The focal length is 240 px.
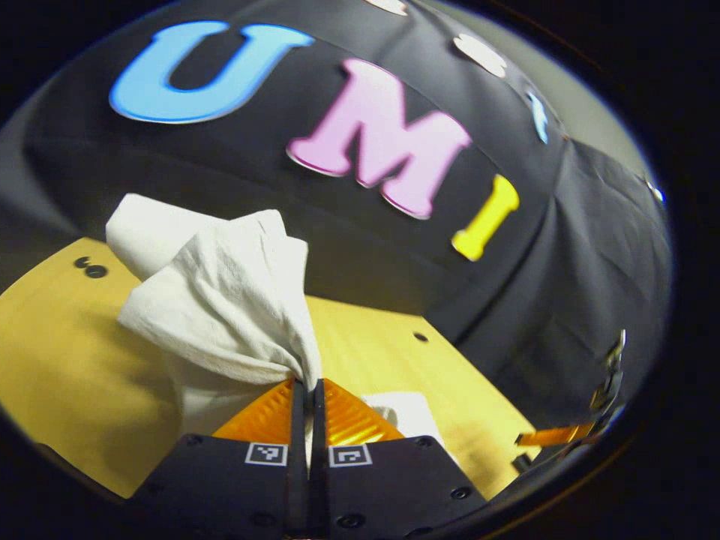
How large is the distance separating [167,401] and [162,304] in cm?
23.2

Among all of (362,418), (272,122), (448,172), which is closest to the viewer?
(362,418)

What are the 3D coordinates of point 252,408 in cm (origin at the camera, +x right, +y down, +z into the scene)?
(-4.5, 7.2, 8.3)

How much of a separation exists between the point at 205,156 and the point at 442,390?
798mm

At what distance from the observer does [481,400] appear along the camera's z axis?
1.850ft

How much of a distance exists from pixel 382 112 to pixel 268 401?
1.644ft

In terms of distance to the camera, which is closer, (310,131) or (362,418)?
(362,418)

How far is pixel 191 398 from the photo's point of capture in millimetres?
108

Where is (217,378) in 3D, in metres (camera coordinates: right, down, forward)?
(-0.087, 0.080, 0.118)

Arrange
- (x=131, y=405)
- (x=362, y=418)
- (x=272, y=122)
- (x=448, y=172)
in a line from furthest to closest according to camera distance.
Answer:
(x=448, y=172), (x=272, y=122), (x=131, y=405), (x=362, y=418)

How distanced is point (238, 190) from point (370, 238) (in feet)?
0.99

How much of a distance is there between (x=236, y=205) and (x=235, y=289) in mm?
317

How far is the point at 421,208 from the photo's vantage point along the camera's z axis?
21.57 inches

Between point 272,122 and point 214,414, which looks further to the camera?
point 272,122

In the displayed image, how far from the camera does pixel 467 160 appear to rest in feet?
1.64

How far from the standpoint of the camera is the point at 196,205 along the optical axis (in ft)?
1.05

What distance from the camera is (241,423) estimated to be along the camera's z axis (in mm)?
69

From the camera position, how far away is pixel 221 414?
0.11 metres

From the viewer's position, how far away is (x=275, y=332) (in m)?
0.12

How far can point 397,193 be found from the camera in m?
0.49

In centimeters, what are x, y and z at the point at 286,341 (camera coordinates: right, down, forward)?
(-3.9, 4.5, 12.1)

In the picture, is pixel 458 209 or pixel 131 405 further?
pixel 458 209

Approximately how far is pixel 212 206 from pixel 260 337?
0.34 meters
